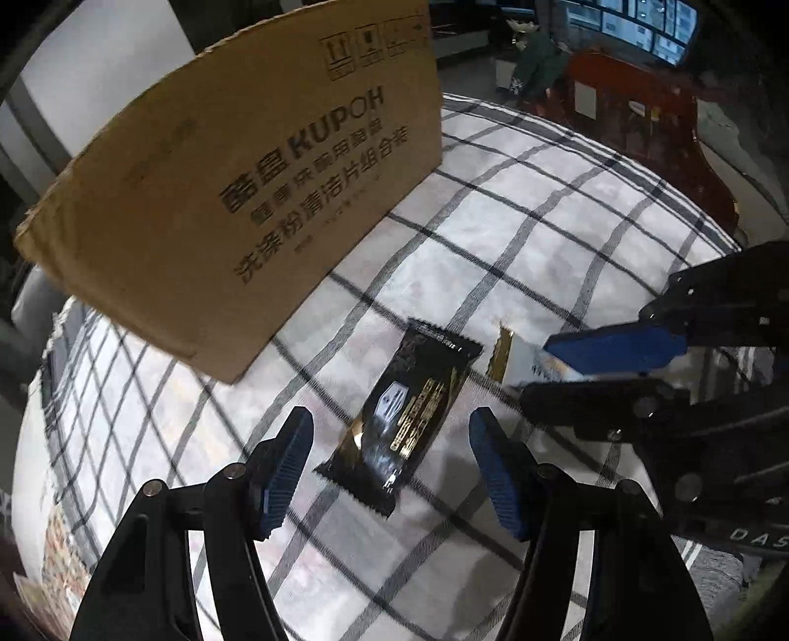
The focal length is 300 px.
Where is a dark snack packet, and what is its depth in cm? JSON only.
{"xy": [384, 444], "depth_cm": 13.2}
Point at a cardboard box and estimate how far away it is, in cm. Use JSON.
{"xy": [215, 201], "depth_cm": 9.6}
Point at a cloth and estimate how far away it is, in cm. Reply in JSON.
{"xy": [538, 232], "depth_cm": 17.7}
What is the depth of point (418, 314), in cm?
16.7
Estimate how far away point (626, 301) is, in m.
0.15
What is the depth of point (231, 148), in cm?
8.8
